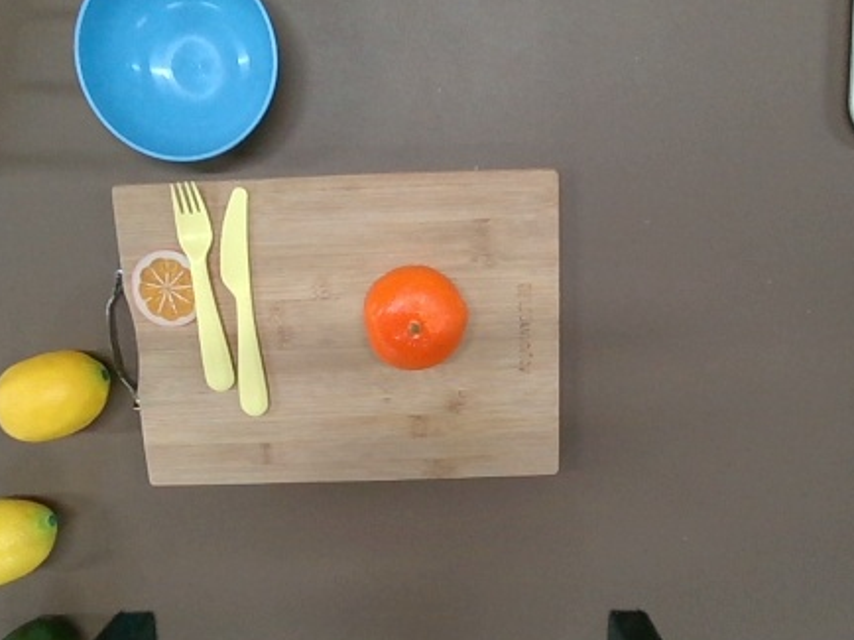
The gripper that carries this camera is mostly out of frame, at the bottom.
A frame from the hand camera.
Projected onto the approach axis, the distance from the fingertips to the orange at pixel x=416, y=310 comes to 14 inches.
